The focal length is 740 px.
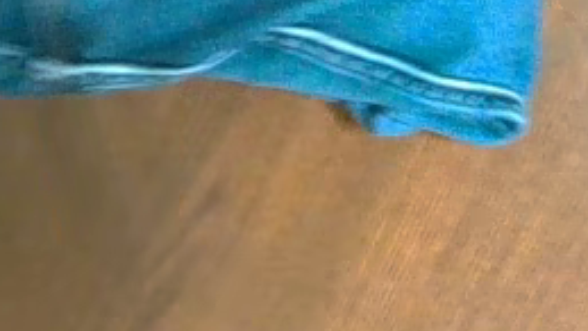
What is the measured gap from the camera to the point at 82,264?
365 mm

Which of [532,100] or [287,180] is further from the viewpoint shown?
[287,180]

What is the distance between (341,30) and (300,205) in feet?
0.305

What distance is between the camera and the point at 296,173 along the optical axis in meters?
0.327

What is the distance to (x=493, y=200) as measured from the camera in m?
0.309

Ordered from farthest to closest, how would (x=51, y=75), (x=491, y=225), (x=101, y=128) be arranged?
1. (x=101, y=128)
2. (x=491, y=225)
3. (x=51, y=75)

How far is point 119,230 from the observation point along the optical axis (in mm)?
355

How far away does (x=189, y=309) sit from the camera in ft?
1.170

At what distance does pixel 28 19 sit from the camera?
0.270 meters

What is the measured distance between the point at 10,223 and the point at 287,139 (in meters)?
0.148

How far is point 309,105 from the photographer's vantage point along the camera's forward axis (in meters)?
0.318

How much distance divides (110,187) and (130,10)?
110 mm

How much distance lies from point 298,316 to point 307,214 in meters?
0.048

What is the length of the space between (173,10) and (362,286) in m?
0.148

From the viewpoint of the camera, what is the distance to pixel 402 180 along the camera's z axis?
0.316m

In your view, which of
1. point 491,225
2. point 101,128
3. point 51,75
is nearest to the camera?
point 51,75

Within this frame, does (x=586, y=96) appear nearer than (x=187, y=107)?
Yes

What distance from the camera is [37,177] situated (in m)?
0.359

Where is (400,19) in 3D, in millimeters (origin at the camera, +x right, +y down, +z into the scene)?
(39, -53, 261)

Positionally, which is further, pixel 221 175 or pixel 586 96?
pixel 221 175

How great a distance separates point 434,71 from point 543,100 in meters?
0.058

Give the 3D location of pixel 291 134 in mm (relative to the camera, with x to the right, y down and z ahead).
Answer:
(-1, -14, 323)

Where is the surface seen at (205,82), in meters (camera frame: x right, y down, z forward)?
(-0.039, -0.037, 0.326)
